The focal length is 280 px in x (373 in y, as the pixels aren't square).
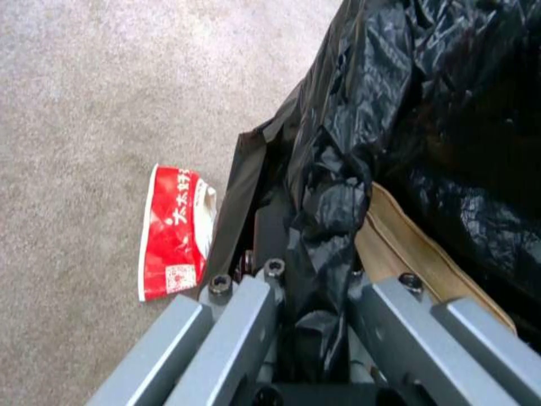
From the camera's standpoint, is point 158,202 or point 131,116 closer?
point 158,202

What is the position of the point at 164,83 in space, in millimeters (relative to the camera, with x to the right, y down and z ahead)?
(-205, -172, 533)

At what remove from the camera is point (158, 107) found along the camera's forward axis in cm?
50.2

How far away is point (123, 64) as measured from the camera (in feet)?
1.68

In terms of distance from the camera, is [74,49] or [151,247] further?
[74,49]

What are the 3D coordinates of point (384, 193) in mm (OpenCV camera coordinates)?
(83, -4, 200)

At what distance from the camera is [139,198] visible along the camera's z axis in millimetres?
414

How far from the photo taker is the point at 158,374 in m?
0.06

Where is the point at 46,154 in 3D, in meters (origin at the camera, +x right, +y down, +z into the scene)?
(-0.314, -0.050, 0.383)

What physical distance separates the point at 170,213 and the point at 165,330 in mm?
347

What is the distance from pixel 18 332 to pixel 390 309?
15.00 inches

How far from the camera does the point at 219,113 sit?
565 mm

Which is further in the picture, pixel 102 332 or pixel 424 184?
pixel 102 332

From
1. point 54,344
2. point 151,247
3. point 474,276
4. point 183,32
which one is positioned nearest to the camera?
point 474,276

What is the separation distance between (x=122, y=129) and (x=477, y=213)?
0.47 meters

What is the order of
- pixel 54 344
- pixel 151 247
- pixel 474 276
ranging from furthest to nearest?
pixel 151 247 > pixel 54 344 > pixel 474 276

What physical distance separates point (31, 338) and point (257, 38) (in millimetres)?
679

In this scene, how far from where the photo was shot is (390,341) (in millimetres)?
78

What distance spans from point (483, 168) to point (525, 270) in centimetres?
5.8

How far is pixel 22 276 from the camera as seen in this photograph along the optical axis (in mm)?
314

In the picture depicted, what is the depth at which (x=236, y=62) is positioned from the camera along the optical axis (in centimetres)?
66.4

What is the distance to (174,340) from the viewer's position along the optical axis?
68 mm

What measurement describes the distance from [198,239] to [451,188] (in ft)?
1.02
